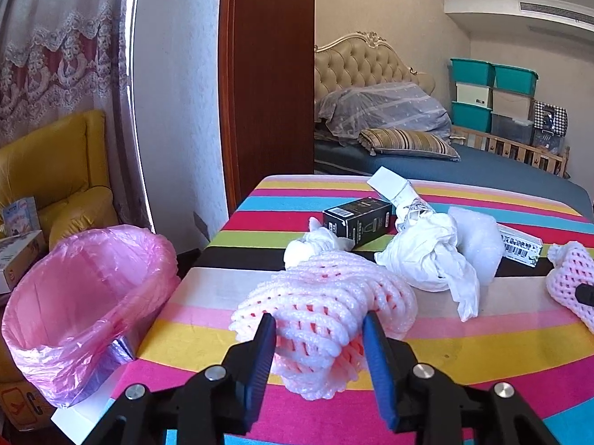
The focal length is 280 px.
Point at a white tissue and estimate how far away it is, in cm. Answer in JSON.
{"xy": [319, 240], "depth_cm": 25.5}
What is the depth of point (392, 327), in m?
0.140
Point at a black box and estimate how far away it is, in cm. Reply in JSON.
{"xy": [362, 220], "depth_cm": 30.5}
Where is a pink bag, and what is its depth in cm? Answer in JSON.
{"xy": [125, 282], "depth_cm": 33.9}
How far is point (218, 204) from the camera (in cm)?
92.5
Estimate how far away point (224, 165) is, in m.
0.698
